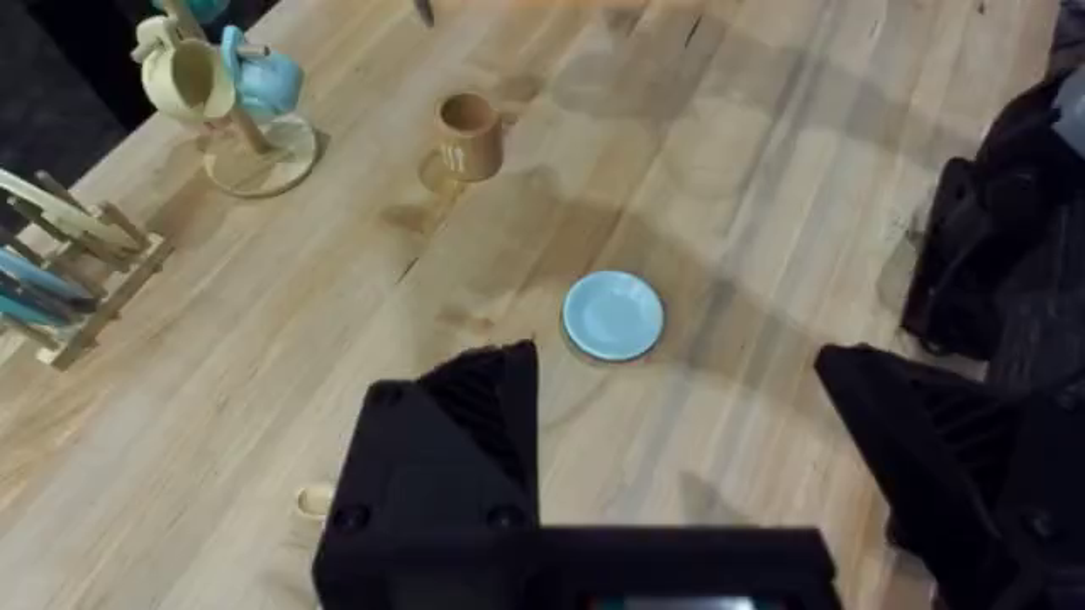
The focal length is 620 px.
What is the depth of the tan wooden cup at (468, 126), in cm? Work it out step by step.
Actual size ≈ 7.6 cm
Endpoints: (467, 92), (472, 180)
Apparent size = √((472 - 467)² + (180 - 92)²) = 88 px
Depth = focal length · actual size / apparent size = 620 · 7.6 / 88 = 53.5 cm
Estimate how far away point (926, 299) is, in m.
0.502
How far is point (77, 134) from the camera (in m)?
1.717
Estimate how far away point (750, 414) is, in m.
0.465
